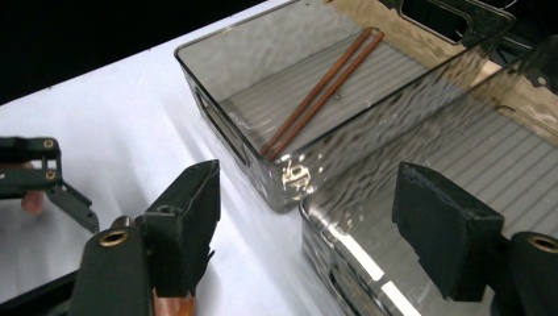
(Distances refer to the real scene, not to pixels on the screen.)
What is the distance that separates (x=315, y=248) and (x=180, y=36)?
1.282ft

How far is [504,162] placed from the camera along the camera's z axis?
0.811 feet

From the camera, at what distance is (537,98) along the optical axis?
0.256 meters

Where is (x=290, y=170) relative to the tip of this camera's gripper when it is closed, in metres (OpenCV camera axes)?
(-0.001, -0.001, 0.072)

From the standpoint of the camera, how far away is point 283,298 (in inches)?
7.85

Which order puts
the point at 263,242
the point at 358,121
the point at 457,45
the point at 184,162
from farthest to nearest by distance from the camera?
the point at 457,45, the point at 184,162, the point at 263,242, the point at 358,121

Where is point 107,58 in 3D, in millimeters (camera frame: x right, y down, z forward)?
(-242, -143, 402)

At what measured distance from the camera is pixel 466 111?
0.226 m

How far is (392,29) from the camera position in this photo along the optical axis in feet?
1.138

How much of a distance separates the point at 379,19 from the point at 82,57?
1.316 feet

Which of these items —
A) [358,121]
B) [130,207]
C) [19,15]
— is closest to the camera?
[358,121]

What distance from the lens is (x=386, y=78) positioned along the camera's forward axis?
317mm

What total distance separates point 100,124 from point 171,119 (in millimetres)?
79

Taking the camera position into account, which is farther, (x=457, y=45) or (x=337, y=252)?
(x=457, y=45)

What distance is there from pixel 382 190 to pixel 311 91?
0.438 feet

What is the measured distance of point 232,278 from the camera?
0.687ft

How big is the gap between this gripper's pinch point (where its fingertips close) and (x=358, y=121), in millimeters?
102

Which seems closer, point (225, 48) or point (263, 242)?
point (263, 242)

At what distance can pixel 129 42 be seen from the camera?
1.334 feet

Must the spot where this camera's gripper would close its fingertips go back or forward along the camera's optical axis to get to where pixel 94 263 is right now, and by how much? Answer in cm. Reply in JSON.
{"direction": "back", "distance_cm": 5.7}

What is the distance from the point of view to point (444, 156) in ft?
0.838

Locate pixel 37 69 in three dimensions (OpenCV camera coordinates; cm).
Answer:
(-32.0, -12.0, 37.7)

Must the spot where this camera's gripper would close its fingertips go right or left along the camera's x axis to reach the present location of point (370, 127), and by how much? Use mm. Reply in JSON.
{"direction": "right", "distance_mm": 61}

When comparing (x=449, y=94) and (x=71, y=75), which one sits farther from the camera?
(x=71, y=75)

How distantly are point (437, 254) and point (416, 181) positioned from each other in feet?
0.072

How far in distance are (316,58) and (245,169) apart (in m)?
0.182

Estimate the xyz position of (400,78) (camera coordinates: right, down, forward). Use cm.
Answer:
(13.6, -9.0, 31.5)
